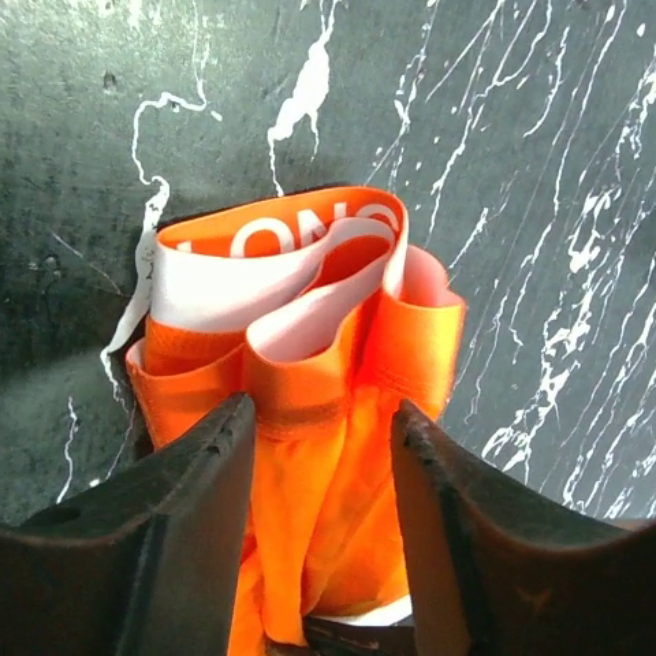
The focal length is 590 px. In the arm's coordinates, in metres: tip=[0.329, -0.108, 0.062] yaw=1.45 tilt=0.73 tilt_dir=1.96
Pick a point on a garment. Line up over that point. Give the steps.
Garment: pixel (305, 317)
Spot straight below the gripper: (320, 403)
Error right in the image ≈ 0.004 m
Error up in the image ≈ 0.019 m
Image right, in the arm's axes = (cos(yaw), sin(yaw)) = (cos(1.45), sin(1.45)) = (0.121, 0.993)
Image up, in the arm's axes = (-sin(yaw), cos(yaw)) = (-0.993, 0.121)
Move = error right * image right + error up * image up = 0.004 * (0.121, 0.993) + 0.019 * (-0.993, 0.121) = (-0.018, 0.006) m
Goal = tip + move = (0.329, -0.108) + (-0.018, 0.006) = (0.311, -0.102) m
Length of the move = sqrt((-0.018)^2 + 0.006^2) = 0.019 m
Lined up to begin with (within 0.02 m)? 0.019 < 0.02, so yes
